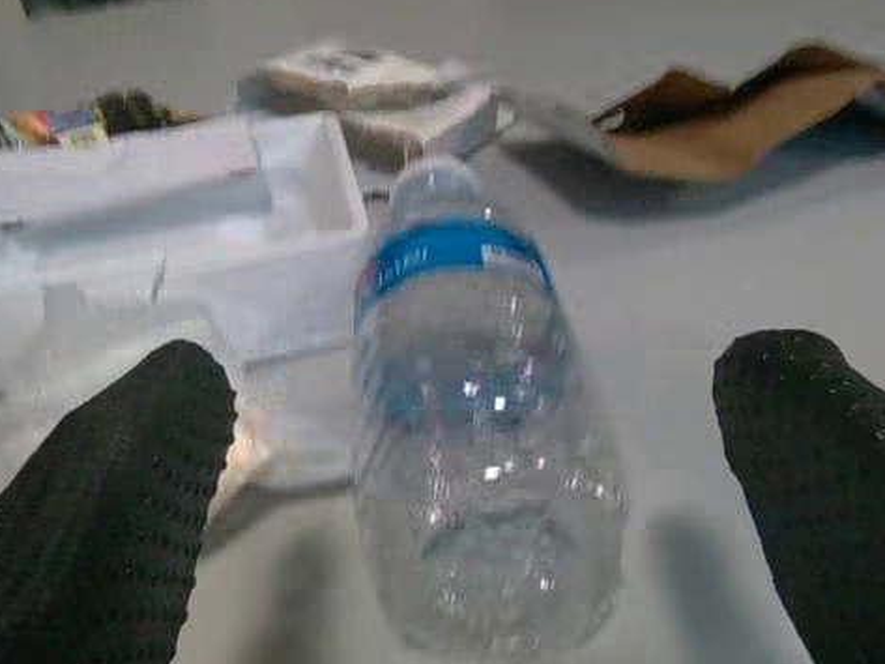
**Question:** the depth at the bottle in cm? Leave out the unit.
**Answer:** 13.4

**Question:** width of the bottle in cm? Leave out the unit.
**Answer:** 4.6

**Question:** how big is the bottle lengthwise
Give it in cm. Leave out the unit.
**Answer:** 10.7

